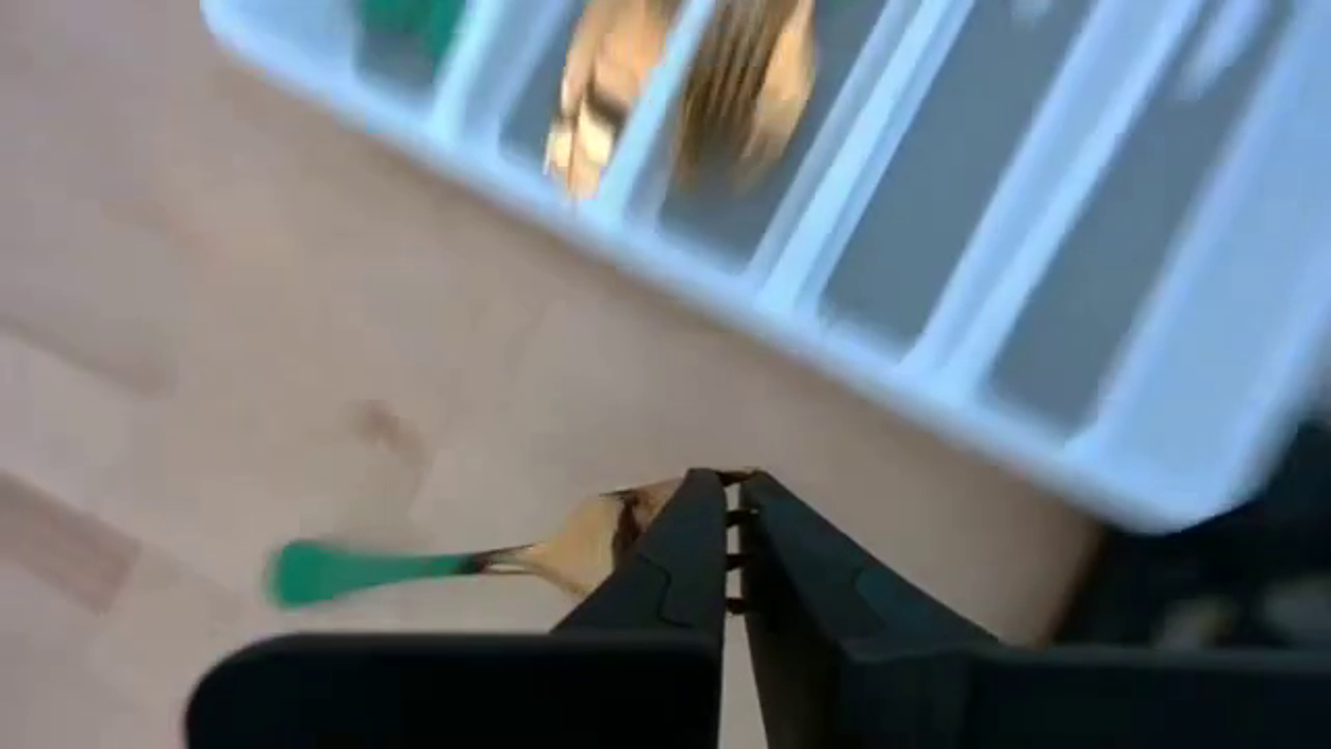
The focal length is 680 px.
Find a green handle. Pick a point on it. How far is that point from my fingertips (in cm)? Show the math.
Where the fingertips would meet: at (734, 492), depth ≈ 10.9 cm
Green handle: at (321, 571), depth ≈ 22.4 cm
Forward = object depth - fingertip depth = 22.4 - 10.9 = 11.5 cm
Right of the fingertips ≈ -12.7 cm
Down from the fingertips ≈ 4.6 cm
Total distance = √(forward² + right² + down²) = √(11.5² + (-12.7)² + 4.6²) = 17.7 cm
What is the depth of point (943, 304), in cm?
20.9
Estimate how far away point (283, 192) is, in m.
0.227
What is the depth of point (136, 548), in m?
0.227
